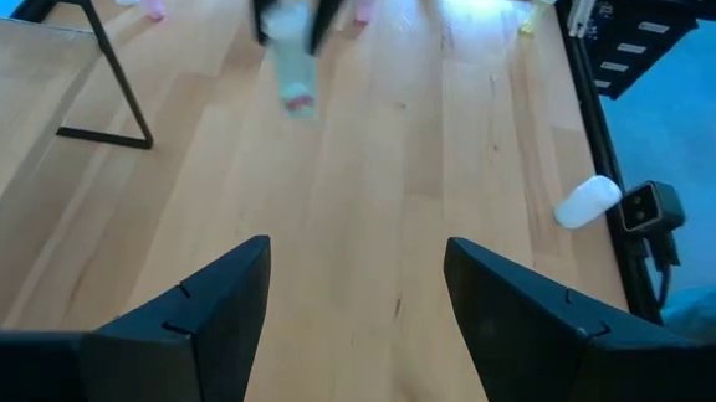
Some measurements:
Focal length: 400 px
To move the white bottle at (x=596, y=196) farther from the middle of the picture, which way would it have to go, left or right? right
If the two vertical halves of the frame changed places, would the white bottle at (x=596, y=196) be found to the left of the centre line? yes
